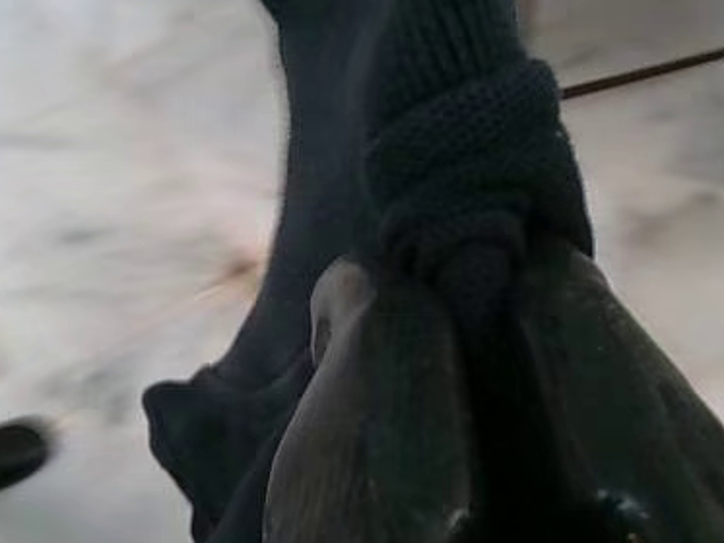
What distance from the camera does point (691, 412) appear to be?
0.208 ft

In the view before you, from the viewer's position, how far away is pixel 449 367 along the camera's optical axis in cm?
6.3

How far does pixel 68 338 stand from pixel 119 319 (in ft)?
0.207

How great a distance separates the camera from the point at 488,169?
7.8 centimetres

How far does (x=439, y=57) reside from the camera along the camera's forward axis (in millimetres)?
80

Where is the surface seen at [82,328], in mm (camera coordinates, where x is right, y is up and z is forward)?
(-342, -71, 967)

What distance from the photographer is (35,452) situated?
0.876 m

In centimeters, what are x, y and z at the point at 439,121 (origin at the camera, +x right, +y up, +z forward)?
(0.8, 1.5, 7.9)

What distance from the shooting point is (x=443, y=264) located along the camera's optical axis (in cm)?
7.4

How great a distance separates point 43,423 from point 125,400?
0.094m

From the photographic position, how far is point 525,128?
0.079 meters

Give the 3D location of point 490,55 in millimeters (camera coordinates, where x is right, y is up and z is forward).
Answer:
(13, 22, 80)

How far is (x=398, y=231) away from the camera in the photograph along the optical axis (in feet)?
0.256

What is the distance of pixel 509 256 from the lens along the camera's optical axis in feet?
0.243
